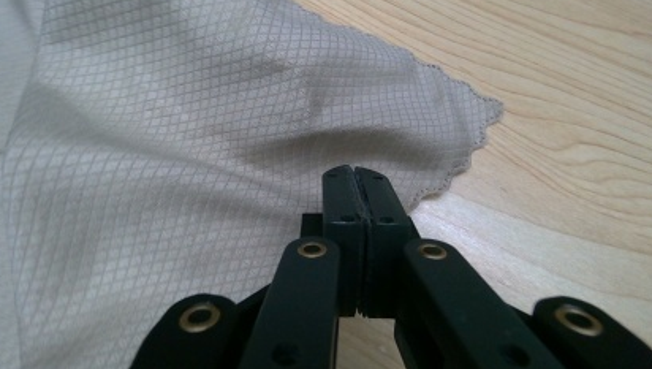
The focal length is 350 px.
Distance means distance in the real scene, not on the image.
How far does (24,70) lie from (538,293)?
203mm

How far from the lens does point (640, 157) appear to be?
130 mm

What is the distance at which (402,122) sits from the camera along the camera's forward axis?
0.363 ft

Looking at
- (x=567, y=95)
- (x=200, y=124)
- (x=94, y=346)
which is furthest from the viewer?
(x=567, y=95)

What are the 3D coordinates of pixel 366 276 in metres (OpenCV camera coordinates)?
(0.009, 0.021, 0.077)

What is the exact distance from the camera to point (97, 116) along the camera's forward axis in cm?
10.3

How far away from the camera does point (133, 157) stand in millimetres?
96

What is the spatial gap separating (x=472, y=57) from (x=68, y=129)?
148 mm

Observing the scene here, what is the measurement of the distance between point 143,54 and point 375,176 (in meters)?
0.084

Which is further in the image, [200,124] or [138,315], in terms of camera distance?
[200,124]

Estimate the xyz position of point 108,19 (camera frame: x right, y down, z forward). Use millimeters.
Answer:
(-67, -51, 105)

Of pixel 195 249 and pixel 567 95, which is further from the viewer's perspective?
pixel 567 95

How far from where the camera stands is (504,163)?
0.127m

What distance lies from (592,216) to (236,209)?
0.400ft

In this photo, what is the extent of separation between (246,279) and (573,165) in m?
0.124

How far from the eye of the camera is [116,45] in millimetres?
108

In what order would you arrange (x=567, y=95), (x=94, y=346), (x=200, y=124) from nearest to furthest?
(x=94, y=346), (x=200, y=124), (x=567, y=95)

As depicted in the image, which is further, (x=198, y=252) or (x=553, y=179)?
(x=553, y=179)

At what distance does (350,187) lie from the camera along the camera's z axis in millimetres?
90

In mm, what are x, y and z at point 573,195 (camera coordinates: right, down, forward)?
(89, 4, 124)

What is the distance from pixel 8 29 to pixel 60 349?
0.138 metres

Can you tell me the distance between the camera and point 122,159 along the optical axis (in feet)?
0.311

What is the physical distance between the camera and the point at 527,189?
0.124 meters
